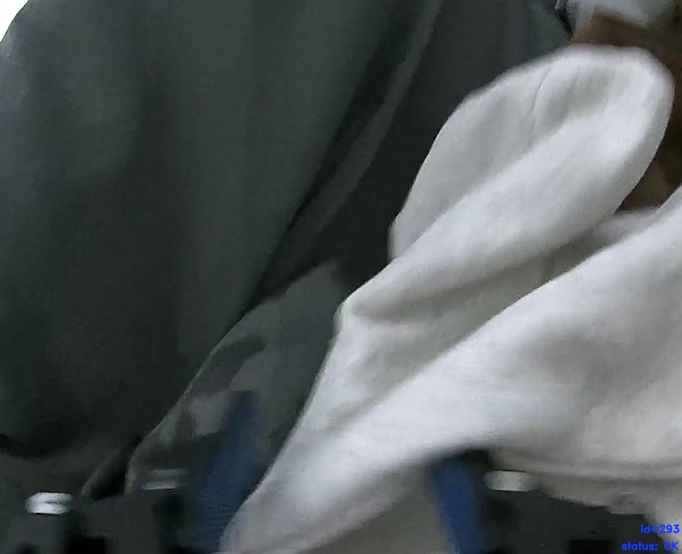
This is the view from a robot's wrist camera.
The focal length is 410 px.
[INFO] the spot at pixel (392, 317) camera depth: 117 mm
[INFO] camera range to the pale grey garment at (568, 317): 89 mm
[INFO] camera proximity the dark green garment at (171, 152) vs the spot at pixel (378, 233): the dark green garment at (171, 152)
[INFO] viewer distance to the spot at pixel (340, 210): 195 mm
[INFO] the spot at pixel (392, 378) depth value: 110 mm
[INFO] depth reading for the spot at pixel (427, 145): 205 mm
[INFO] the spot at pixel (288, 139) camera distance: 173 mm
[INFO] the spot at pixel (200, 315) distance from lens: 177 mm
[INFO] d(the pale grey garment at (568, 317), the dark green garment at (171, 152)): 156 mm
